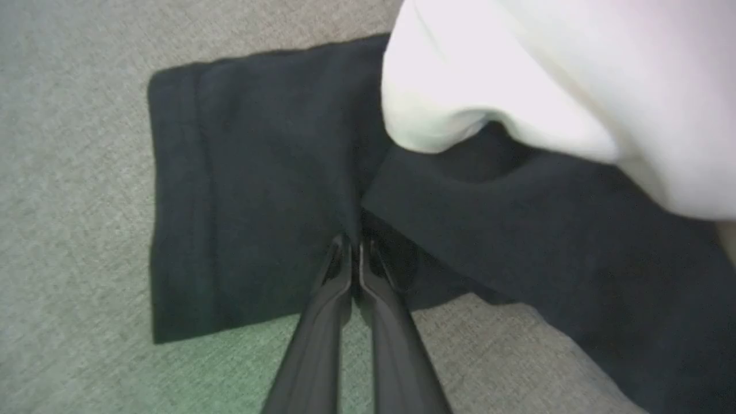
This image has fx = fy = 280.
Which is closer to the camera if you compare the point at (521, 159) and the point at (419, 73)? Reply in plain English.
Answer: I'd say the point at (419, 73).
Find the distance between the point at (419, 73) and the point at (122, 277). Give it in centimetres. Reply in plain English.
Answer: Roughly 11.9 centimetres in a straight line.
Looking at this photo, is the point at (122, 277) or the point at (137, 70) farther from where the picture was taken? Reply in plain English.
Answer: The point at (137, 70) lies farther out.
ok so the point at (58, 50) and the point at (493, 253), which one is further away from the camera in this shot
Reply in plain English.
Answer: The point at (58, 50), by depth.
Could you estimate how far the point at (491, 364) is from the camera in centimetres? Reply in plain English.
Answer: The point at (491, 364) sits about 9.8 centimetres away.
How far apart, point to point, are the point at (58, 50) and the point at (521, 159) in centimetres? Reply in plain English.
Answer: Close to 20.9 centimetres.
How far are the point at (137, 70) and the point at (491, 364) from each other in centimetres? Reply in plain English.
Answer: Best guess: 18.3 centimetres.
